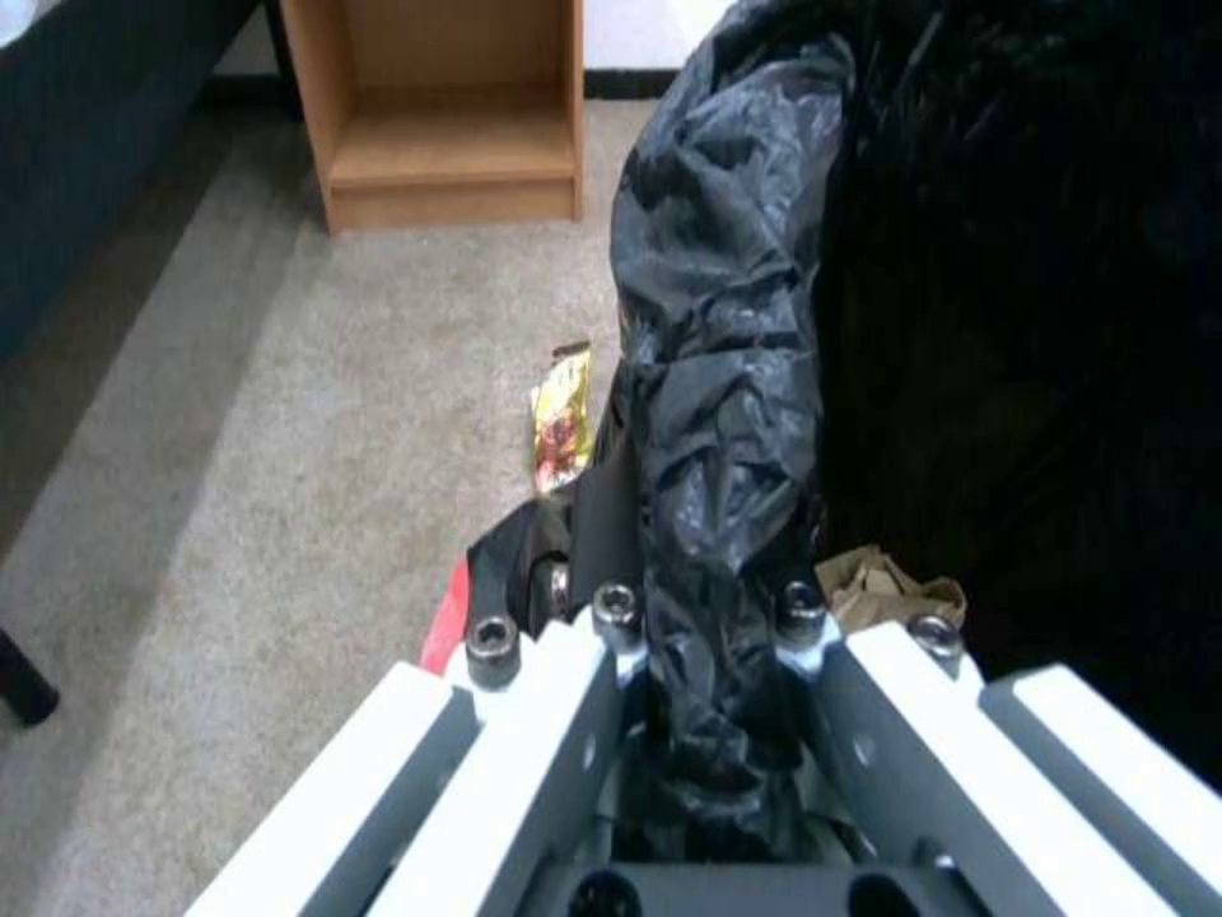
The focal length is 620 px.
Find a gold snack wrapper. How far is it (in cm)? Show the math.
Location: (558, 403)
Edge pixels: (534, 417), (587, 416)
Span in pixels = √((587 − 534)² + (417 − 416)²) = 53 px
Physical span ≈ 6.0 cm
Depth = focal length × physical span / span in pixels = 620 × 6.0 / 53 = 70.2 cm
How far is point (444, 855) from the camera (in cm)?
6.2
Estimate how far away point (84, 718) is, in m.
0.496
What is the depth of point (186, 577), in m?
0.575
